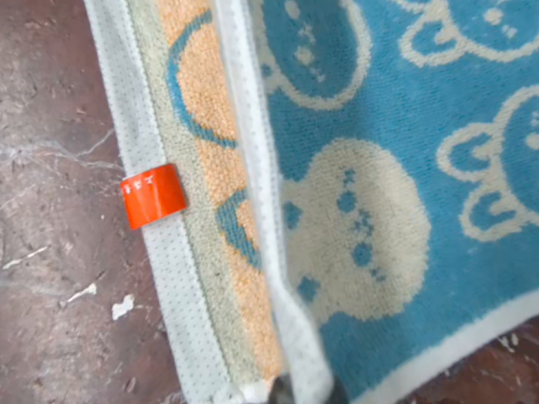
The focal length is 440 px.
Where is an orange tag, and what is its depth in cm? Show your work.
Location: (151, 189)
Endpoints: (125, 205), (181, 185)
Apparent span = sqrt((181 - 125)^2 + (205 - 185)^2) = 59 px
Physical span ≈ 1.9 cm
Depth = focal length * physical span / apparent span = 440 * 1.9 / 59 = 14.2 cm
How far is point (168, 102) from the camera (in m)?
0.16
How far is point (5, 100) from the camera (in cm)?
15.3
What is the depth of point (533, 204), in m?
0.16
